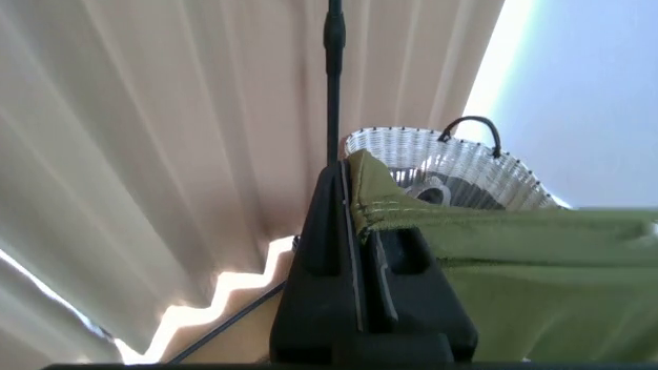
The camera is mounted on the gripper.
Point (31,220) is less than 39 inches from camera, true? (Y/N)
Y.
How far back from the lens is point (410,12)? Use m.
0.846
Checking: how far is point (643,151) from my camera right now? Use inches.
39.4
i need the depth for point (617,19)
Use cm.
94.0
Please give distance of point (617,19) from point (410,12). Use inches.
23.2
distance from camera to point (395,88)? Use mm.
983
